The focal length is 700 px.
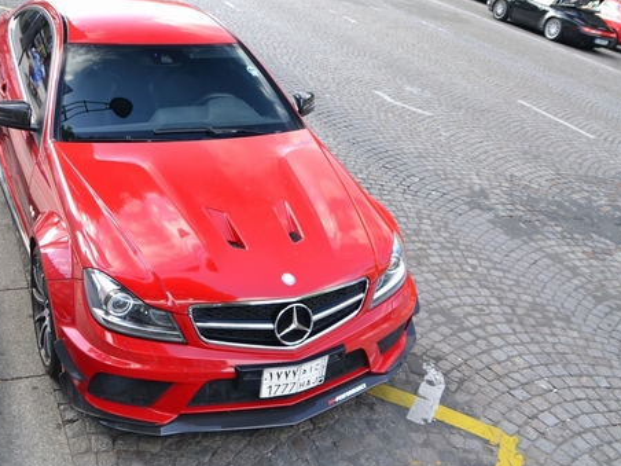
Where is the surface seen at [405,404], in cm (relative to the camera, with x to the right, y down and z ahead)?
(55, 99, 408)

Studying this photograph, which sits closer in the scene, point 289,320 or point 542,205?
point 289,320

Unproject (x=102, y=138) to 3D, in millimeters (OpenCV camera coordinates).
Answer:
(-1216, -554, 4065)

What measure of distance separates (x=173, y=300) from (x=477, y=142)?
6.79 m

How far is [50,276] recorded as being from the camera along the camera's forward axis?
3.42 metres

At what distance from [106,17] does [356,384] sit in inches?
120

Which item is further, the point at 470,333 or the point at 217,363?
the point at 470,333

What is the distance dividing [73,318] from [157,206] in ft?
2.29

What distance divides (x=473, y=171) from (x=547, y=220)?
125 centimetres

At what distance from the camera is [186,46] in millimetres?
4771

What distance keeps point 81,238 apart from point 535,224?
4876 millimetres

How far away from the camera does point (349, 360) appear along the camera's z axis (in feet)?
11.7

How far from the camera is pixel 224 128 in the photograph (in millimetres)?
4424

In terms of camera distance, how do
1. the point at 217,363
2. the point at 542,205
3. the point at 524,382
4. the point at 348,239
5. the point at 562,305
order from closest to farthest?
the point at 217,363, the point at 348,239, the point at 524,382, the point at 562,305, the point at 542,205

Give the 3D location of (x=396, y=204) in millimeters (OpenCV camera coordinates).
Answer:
(816, -274, 6730)

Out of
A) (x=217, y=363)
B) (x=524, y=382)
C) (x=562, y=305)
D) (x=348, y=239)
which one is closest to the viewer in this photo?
(x=217, y=363)

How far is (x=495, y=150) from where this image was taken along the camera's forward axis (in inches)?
353

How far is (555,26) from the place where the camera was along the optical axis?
21.1m

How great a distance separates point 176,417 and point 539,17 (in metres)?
21.4

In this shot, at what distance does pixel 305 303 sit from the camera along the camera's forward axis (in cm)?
331

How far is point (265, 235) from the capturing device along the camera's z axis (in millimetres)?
3514

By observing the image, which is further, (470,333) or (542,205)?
(542,205)

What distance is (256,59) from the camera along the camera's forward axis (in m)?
5.08
